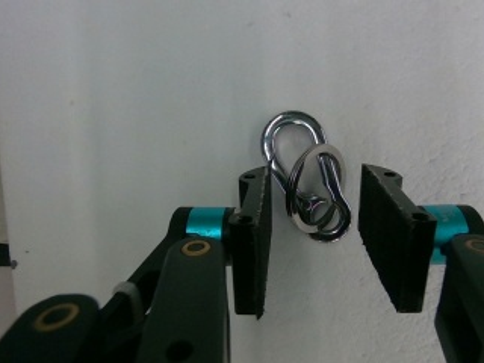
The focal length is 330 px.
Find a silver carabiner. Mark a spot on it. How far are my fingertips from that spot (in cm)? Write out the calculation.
Where the fingertips would meet: pixel (308, 206), depth ≈ 11.2 cm
Silver carabiner: pixel (303, 201), depth ≈ 12.2 cm
Forward = object depth - fingertip depth = 12.2 - 11.2 = 1.0 cm
Right of the fingertips ≈ -0.1 cm
Down from the fingertips ≈ -0.1 cm
Total distance = √(forward² + right² + down²) = √(1.0² + (-0.1)² + (-0.1)²) = 1.0 cm
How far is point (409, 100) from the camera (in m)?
0.125
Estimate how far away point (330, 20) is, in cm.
12.5
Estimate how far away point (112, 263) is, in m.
0.123
